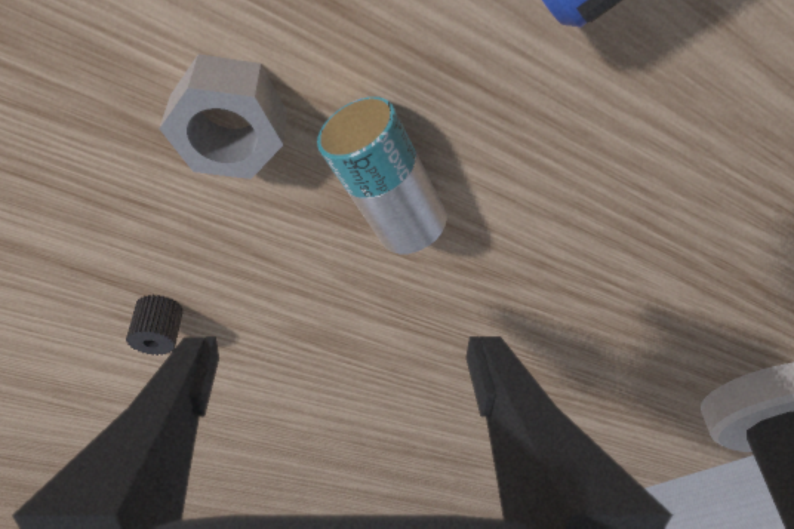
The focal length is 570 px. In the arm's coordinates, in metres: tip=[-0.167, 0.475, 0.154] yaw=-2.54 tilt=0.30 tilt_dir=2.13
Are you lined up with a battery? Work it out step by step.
Battery: pixel (382, 174)
Going straight down, the gripper lands at: (345, 176)
Gap right in the picture ≈ 0.011 m
Gap up in the picture ≈ 0.002 m
Picture right, in the arm's axes = (cos(yaw), sin(yaw)) = (cos(-2.54), sin(-2.54)) = (-0.824, -0.566)
Picture up, in the arm's axes = (-sin(yaw), cos(yaw)) = (0.566, -0.824)
Move = gap right * picture right + gap up * picture up = 0.011 * (-0.824, -0.566) + 0.002 * (0.566, -0.824) = (-0.008, -0.008) m
Target = tip + move = (-0.167, 0.475) + (-0.008, -0.008) = (-0.175, 0.467) m
Length of the move = sqrt((-0.008)^2 + (-0.008)^2) = 0.011 m
Lined up (within 0.02 m)? 0.011 < 0.02, so yes
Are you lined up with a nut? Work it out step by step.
Nut: pixel (215, 140)
Going straight down, the gripper lands at: (345, 176)
Gap right in the picture ≈ -0.042 m
Gap up in the picture ≈ 0.000 m
Picture right, in the arm's axes = (cos(yaw), sin(yaw)) = (cos(-2.54), sin(-2.54)) = (-0.824, -0.566)
Picture up, in the arm's axes = (-sin(yaw), cos(yaw)) = (0.566, -0.824)
Move = gap right * picture right + gap up * picture up = -0.042 * (-0.824, -0.566) + 0.000 * (0.566, -0.824) = (0.035, 0.024) m
Target = tip + move = (-0.167, 0.475) + (0.035, 0.024) = (-0.132, 0.499) m
Length of the move = sqrt(0.035^2 + 0.024^2) = 0.042 m
Lined up (within 0.02 m)? 0.042 >= 0.02, so no
